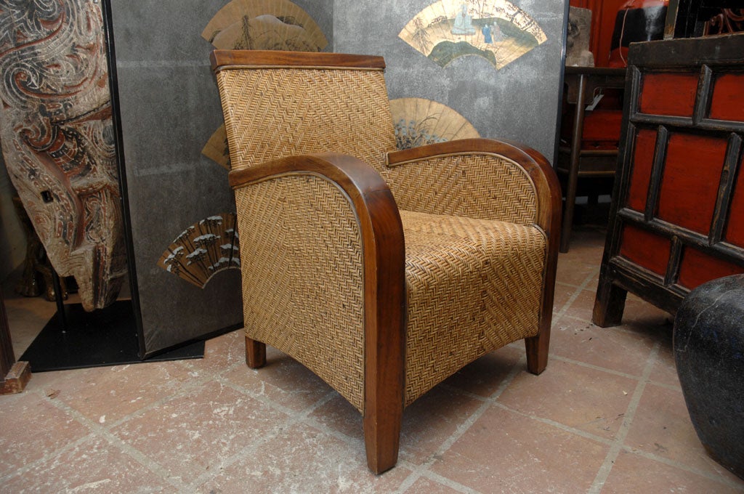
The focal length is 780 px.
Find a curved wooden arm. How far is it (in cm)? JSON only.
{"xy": [374, 285], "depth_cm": 157.8}
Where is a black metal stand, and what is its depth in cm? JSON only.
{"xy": [94, 339], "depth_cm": 228.6}
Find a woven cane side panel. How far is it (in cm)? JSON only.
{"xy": [304, 276], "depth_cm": 179.3}
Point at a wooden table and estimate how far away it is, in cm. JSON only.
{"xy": [577, 155], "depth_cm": 312.9}
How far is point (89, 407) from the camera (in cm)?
192.9
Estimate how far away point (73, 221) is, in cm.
222.5
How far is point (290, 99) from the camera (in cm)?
202.7
